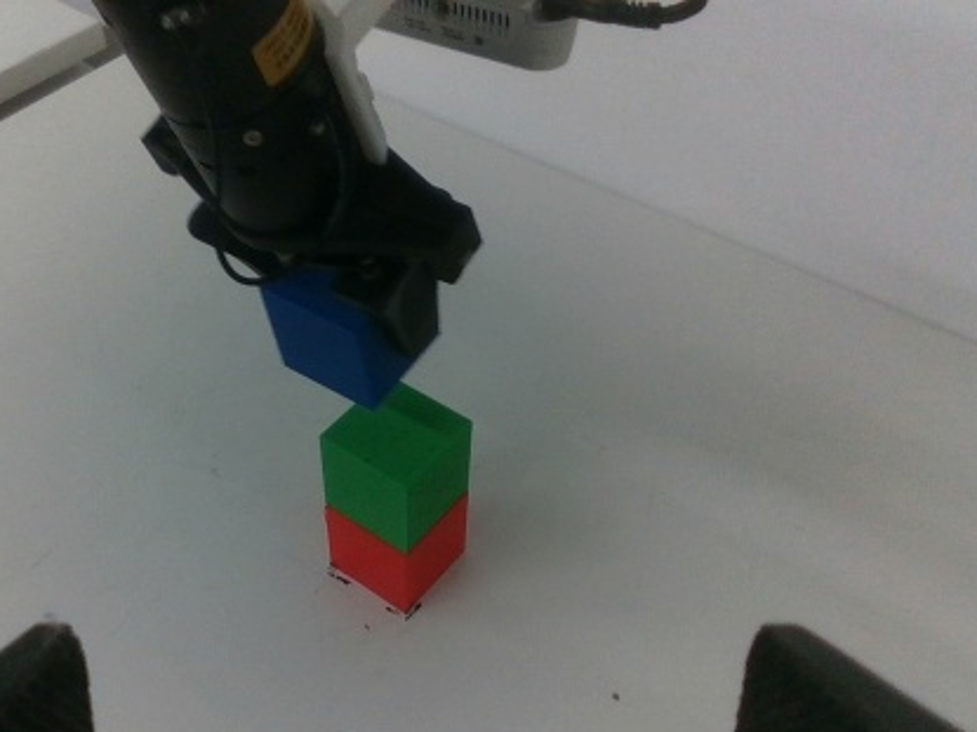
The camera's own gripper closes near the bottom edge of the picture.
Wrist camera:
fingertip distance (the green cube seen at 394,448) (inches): 14
